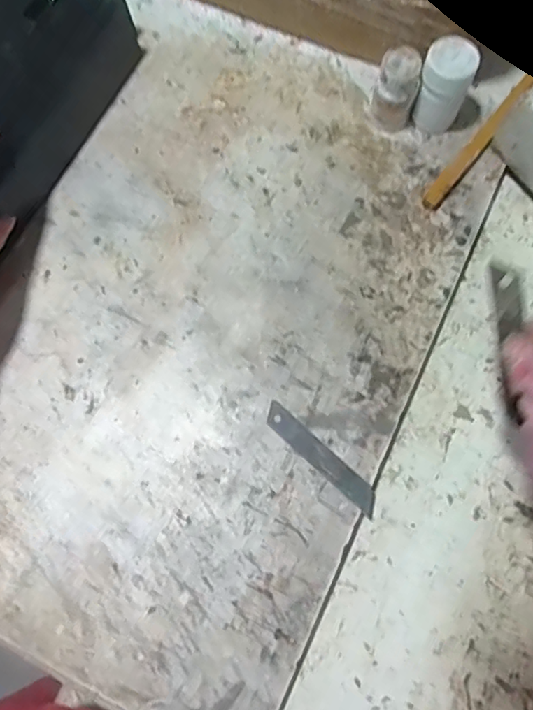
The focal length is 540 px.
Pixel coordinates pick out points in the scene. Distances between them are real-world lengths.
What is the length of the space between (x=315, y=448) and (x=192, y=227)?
20.6cm

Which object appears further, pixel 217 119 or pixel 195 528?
pixel 217 119

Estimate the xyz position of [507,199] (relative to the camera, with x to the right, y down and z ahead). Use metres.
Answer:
(0.204, -0.132, 0.460)

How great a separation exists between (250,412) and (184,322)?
0.09 m

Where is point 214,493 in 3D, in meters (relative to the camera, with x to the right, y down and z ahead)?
(-0.038, 0.100, 0.390)

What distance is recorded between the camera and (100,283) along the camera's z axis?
1.439 ft

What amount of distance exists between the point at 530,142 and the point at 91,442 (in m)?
0.40

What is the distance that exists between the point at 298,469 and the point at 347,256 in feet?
0.56

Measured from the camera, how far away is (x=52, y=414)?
41.2 centimetres

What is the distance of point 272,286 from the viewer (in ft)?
1.41

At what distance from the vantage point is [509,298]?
299 millimetres

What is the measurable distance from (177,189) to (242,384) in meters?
0.18

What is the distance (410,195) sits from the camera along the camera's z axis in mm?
446

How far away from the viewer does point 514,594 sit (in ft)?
1.25

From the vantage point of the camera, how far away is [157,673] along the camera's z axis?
361 millimetres

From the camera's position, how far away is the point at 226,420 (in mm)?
403

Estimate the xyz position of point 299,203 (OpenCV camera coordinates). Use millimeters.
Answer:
(28, -126, 450)

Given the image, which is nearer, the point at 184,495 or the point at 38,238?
the point at 184,495

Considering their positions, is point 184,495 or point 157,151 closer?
point 184,495

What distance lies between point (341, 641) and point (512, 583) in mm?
127

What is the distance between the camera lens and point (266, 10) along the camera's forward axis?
1.587 ft
